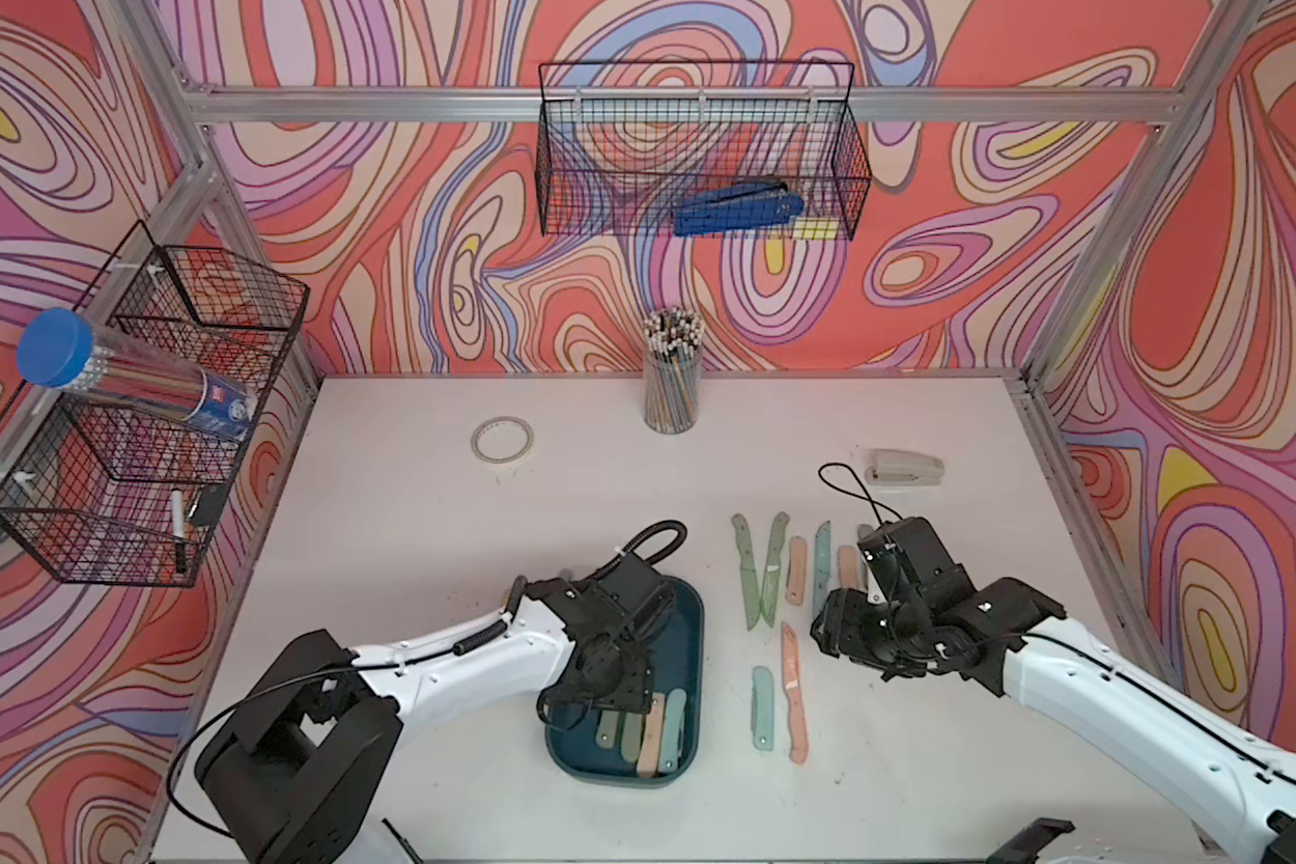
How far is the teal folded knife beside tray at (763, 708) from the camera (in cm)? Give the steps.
Endpoints: (763, 665), (763, 752)
True size ~ 9.8 cm
Size in pixels = 752 - 665 = 87 px
Focal length ~ 760 px
Depth = focal length * true size / size in pixels = 760 * 9.8 / 87 = 85.6 cm
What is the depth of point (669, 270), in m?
1.119
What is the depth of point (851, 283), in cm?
114.2
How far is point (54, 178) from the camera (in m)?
0.727
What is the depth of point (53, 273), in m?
0.725
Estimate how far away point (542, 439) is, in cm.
114.9
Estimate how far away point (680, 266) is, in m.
1.121
